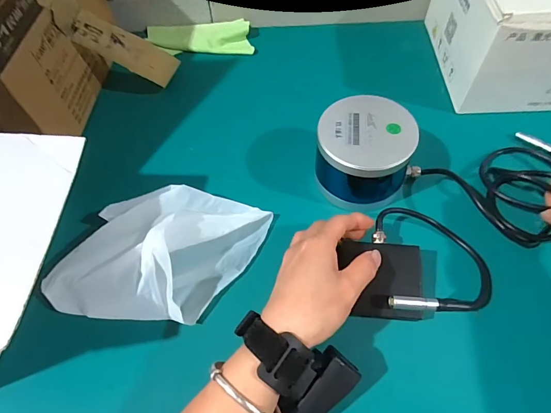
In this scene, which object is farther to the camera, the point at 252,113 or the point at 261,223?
the point at 252,113

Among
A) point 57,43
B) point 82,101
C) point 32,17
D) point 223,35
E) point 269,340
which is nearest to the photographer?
point 269,340

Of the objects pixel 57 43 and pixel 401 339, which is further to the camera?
pixel 57 43

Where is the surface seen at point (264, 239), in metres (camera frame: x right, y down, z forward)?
(-0.012, 0.035, 0.391)

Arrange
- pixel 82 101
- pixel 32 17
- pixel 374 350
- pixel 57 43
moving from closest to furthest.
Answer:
pixel 374 350
pixel 32 17
pixel 57 43
pixel 82 101

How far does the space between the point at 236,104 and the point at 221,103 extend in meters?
0.021

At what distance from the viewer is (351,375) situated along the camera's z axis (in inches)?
11.04

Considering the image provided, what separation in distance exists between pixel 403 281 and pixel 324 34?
41.8 centimetres

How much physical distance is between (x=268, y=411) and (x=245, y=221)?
0.604ft

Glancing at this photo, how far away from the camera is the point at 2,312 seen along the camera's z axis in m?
0.305

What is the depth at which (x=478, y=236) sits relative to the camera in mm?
381

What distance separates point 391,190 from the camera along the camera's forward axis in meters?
0.394

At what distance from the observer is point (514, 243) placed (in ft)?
1.216

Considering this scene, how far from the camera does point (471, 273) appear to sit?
35.2 cm

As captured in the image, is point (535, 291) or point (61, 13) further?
point (61, 13)

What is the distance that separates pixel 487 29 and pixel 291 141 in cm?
24.7

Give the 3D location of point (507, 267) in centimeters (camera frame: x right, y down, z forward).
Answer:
(23.1, 6.0, 36.2)

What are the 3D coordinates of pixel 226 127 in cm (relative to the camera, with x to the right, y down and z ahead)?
(-6.5, -10.7, 49.0)

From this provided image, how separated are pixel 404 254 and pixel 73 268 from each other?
30.7 cm

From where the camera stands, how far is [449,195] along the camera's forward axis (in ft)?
1.338

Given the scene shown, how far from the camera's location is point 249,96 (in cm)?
52.4

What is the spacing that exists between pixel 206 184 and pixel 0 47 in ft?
0.765

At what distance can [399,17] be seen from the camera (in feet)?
1.849
